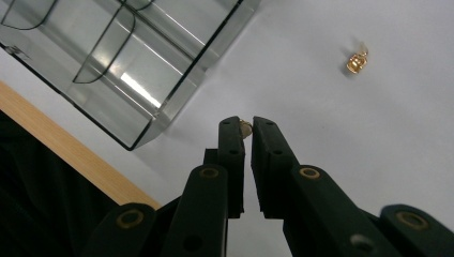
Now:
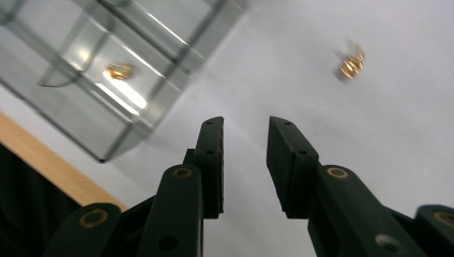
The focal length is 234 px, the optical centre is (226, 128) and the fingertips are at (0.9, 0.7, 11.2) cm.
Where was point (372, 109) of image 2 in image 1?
[375, 103]
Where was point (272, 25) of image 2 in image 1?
[281, 24]
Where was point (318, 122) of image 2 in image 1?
[324, 115]
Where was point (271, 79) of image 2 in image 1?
[279, 75]
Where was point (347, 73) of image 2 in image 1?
[352, 69]
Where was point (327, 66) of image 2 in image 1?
[332, 63]
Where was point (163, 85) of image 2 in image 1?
[182, 81]
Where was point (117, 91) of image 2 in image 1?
[139, 87]
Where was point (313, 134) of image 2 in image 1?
[319, 126]
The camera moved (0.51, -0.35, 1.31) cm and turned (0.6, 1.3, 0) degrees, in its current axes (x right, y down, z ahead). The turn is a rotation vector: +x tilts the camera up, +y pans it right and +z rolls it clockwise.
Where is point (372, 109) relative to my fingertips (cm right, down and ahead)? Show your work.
In image 1: (375, 103)
Lens distortion: small
Without the rotation = (375, 103) rotated by (-0.6, -1.3, 0) degrees = (367, 106)
Shift in x = 367 - 372 = -5 px, too small to triangulate
Depth ~ 14.5 cm
Right of the camera = (x - centre x) * depth / focal length = (372 - 226) * 14.5 / 234 = 9.0 cm
Down from the camera = (y - centre y) * depth / focal length = (109 - 128) * 14.5 / 234 = -1.2 cm
Offset = (right, down, depth) - fingertips = (9.0, -1.2, 14.5) - (0.9, 0.7, 11.2) = (8.1, -1.9, 3.3) cm
Would the fingertips close on that exact spot? no
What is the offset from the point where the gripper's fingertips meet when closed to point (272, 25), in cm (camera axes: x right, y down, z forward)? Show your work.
In image 1: (281, 24)
Lens distortion: small
Without the rotation = (281, 24) rotated by (-0.6, -1.3, 0) degrees = (275, 27)
Shift in x = 275 - 272 = 3 px, too small to triangulate
Depth ~ 14.1 cm
Right of the camera = (x - centre x) * depth / focal length = (272 - 226) * 14.1 / 234 = 2.8 cm
Down from the camera = (y - centre y) * depth / focal length = (25 - 128) * 14.1 / 234 = -6.2 cm
Offset = (right, down, depth) - fingertips = (2.8, -6.2, 14.1) - (0.9, 0.7, 11.2) = (1.9, -6.9, 2.9) cm
Would the fingertips close on that exact spot? no
